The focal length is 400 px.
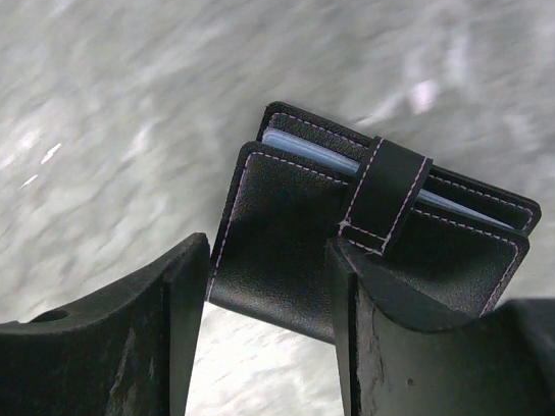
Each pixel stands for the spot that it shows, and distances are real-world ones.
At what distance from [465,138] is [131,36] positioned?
131 mm

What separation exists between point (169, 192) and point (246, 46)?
64 mm

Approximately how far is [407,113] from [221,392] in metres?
0.146

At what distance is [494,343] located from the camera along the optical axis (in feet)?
0.145

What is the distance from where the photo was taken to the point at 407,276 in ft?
0.479

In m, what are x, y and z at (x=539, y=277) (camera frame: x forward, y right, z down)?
(0.160, 0.105, 0.028)

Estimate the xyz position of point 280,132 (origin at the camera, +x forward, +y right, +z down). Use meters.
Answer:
(0.145, 0.001, -0.028)

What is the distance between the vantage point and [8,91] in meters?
0.156

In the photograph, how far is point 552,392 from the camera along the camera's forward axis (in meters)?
0.036

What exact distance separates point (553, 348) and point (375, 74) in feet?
0.410

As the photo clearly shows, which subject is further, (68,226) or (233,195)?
(68,226)

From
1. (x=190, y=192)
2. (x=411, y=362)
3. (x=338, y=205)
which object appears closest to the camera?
(x=411, y=362)

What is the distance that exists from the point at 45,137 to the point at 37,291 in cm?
7.0

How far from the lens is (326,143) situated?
0.145 meters

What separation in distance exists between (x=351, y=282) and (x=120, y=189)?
10.5 centimetres

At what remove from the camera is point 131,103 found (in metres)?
0.154

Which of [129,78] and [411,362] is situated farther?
[129,78]

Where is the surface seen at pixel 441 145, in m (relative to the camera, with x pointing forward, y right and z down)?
(0.149, 0.062, -0.024)

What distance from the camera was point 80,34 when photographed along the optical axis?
14.8 cm

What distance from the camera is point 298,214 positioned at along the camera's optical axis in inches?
5.65

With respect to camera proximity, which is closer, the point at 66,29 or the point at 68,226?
the point at 66,29

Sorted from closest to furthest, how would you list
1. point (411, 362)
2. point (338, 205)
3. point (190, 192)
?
point (411, 362) → point (338, 205) → point (190, 192)

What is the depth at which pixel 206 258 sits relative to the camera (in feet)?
0.486
